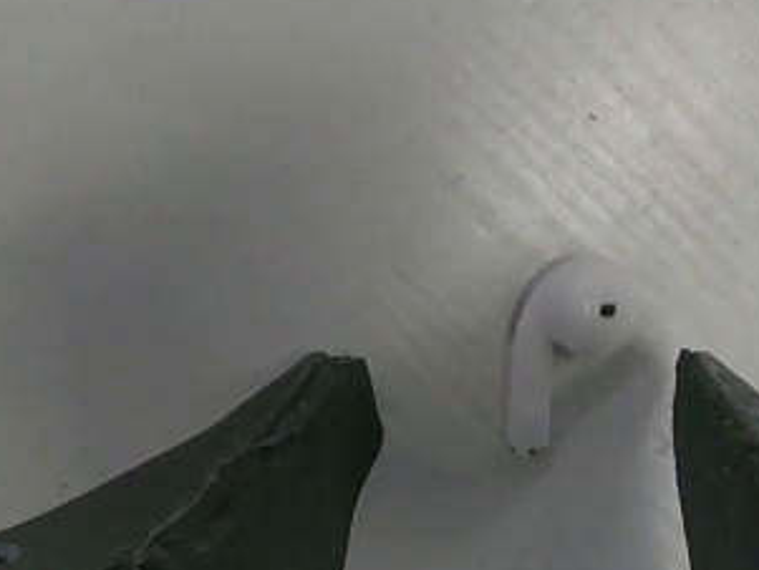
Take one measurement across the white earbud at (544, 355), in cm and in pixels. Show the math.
Physical size ≈ 2.8 cm
Edges: (503, 409), (614, 266)
Size in the image = √((614 - 503)² + (409 - 266)²) = 181 px
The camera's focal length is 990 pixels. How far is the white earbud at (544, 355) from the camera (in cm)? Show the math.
Depth = focal length · physical size / size in the image = 990 · 2.8 / 181 = 15.3 cm
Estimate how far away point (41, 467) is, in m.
0.15
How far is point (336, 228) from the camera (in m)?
0.15
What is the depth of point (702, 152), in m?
0.16
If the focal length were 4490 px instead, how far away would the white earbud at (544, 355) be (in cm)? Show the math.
Depth = focal length · physical size / size in the image = 4490 · 2.8 / 181 = 69.5 cm
